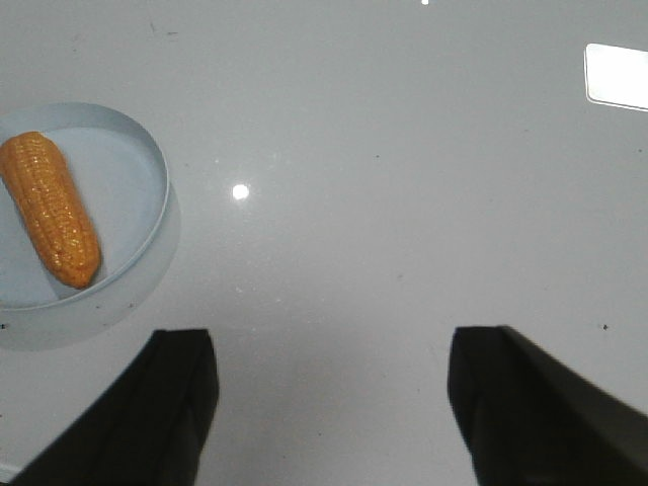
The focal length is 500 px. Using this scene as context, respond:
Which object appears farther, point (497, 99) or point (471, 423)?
point (497, 99)

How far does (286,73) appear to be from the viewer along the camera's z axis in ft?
1.552

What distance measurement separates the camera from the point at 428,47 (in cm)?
49.3

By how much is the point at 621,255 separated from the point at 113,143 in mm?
424

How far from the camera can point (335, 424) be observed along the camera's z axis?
1.082ft

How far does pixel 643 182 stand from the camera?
1.389 ft

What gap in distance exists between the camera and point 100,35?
49.1 centimetres

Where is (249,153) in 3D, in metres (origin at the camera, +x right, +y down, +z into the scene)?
(-0.061, -0.067, 0.429)

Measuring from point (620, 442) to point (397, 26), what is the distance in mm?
495

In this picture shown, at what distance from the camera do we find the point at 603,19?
516 mm

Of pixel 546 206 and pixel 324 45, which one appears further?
pixel 324 45

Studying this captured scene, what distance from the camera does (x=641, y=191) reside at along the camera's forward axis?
1.375 ft

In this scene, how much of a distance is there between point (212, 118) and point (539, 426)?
16.12 inches

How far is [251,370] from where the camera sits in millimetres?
345

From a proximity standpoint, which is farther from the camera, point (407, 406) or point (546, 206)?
point (546, 206)

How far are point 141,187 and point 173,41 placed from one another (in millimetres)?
169

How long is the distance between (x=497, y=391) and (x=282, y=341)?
0.903 feet

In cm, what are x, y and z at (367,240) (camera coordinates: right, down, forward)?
(3.6, 0.7, 39.2)

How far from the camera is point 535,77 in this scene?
0.476 meters

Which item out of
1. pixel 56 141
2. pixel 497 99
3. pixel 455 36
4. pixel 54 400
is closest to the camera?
pixel 54 400

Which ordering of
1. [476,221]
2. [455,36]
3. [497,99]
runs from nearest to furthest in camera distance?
[476,221]
[497,99]
[455,36]

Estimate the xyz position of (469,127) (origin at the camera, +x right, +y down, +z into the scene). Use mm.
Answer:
(133, -93, 447)

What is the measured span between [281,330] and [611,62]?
41.0cm
